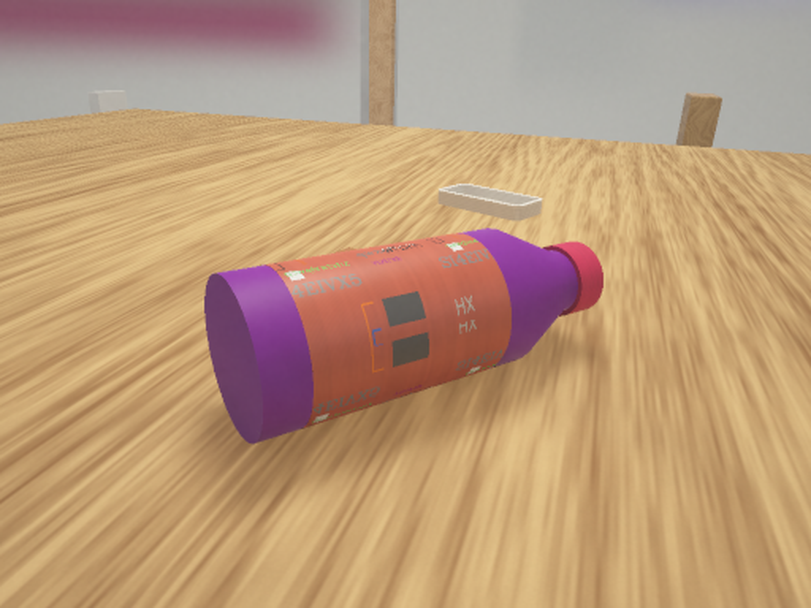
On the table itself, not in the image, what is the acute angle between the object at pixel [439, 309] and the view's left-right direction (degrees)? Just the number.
33
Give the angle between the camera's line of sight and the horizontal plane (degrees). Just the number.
23
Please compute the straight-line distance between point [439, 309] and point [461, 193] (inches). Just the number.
13
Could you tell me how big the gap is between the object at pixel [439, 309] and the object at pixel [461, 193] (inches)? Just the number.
7
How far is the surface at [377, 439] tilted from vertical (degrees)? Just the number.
90
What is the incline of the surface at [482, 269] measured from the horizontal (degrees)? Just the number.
41
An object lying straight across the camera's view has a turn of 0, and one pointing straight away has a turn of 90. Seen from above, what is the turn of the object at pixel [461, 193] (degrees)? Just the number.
41
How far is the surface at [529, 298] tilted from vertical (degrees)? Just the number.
20
